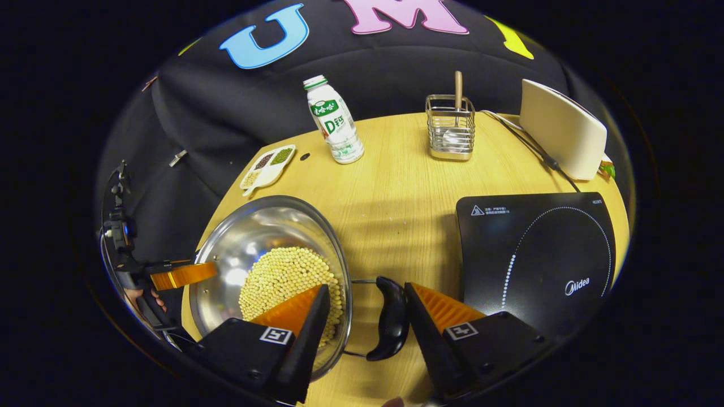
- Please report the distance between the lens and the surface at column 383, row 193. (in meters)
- 0.283 meters.
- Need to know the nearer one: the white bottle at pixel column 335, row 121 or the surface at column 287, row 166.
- The white bottle at pixel column 335, row 121.
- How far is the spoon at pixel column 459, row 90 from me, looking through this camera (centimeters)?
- 23.5 centimeters.
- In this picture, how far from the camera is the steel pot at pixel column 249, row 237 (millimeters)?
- 232 millimeters.
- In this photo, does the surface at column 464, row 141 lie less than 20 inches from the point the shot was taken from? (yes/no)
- Yes.
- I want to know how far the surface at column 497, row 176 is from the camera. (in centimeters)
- 23.4 centimeters.
